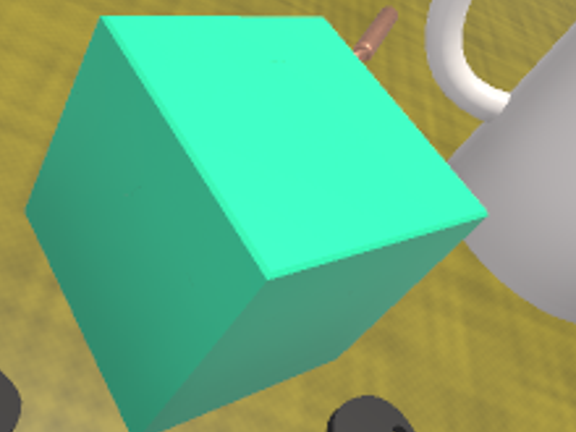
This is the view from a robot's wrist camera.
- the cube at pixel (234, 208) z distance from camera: 0.10 meters
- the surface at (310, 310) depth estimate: 0.12 meters
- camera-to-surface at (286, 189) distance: 0.11 meters
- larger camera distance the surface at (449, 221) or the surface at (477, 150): The surface at (477, 150)
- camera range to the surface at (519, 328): 0.20 meters
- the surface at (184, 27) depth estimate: 0.12 meters
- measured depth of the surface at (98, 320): 0.13 meters
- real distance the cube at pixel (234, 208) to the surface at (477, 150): 0.13 meters
